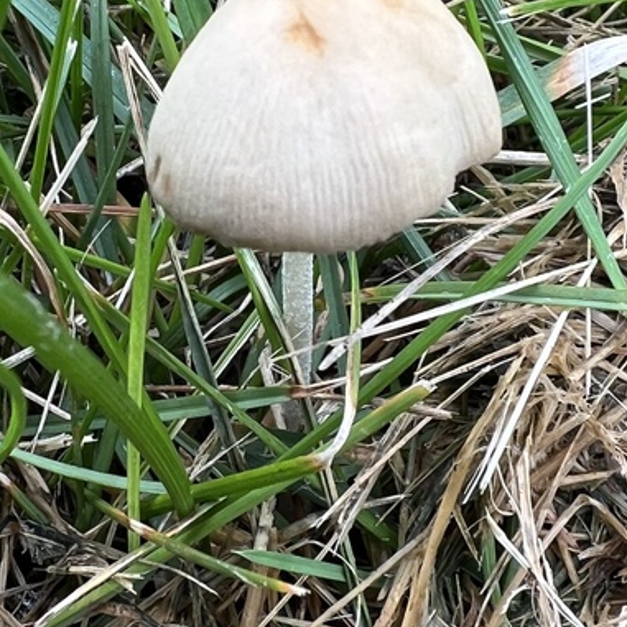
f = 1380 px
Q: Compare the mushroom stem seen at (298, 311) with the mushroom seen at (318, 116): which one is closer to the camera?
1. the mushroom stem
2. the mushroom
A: 2
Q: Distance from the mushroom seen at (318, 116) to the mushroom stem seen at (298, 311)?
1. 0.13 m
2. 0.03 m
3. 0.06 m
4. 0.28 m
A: 2
